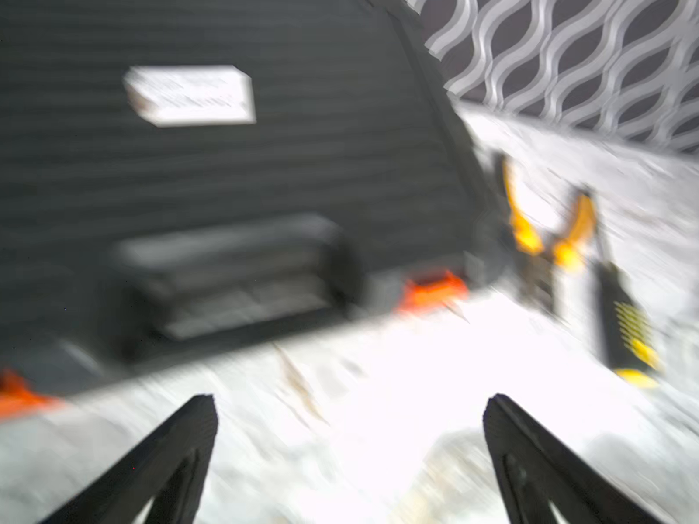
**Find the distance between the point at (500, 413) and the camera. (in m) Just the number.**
0.090

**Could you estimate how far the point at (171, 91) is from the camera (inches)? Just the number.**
7.2

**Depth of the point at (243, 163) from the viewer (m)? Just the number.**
0.174

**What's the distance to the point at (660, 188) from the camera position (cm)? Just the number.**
34.6

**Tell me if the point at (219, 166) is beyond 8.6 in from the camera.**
no

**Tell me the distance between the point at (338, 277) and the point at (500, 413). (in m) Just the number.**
0.106

